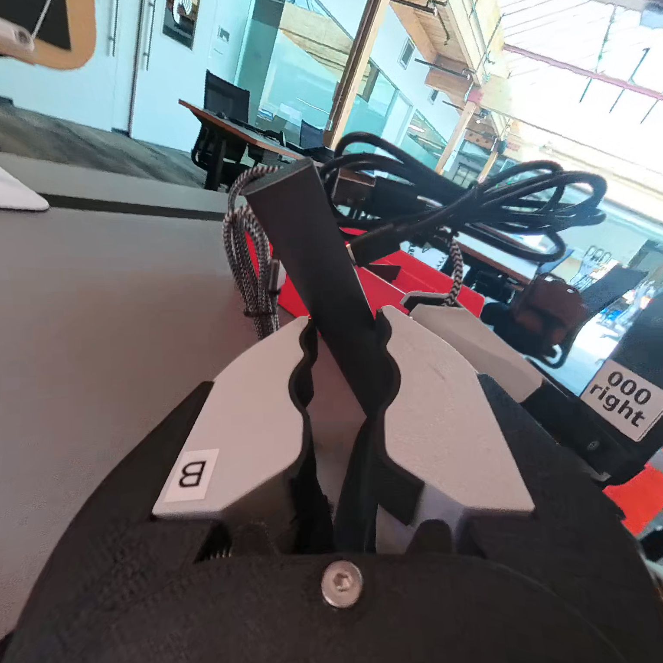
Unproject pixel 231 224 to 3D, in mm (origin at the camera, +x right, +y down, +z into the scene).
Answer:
(-32, -34, 116)

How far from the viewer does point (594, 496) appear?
2.49 inches

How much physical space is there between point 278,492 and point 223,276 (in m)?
0.423

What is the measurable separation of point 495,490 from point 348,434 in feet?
0.760

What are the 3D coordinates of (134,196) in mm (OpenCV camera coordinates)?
(-324, -222, 603)

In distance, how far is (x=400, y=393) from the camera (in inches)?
3.72

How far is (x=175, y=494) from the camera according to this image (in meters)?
0.068

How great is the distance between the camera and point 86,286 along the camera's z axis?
0.333 m

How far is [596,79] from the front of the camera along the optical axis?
14.944 ft

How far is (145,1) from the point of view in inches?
156.81

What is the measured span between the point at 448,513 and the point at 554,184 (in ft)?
0.331

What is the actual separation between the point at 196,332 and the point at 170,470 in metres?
0.279

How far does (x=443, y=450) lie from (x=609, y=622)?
36mm

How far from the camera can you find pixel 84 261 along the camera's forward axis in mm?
366

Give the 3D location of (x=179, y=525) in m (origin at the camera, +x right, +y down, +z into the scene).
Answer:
(-0.026, 0.034, 0.061)

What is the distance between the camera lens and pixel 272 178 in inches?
4.00

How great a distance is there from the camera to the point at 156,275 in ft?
1.308

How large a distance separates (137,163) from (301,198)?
4376 mm
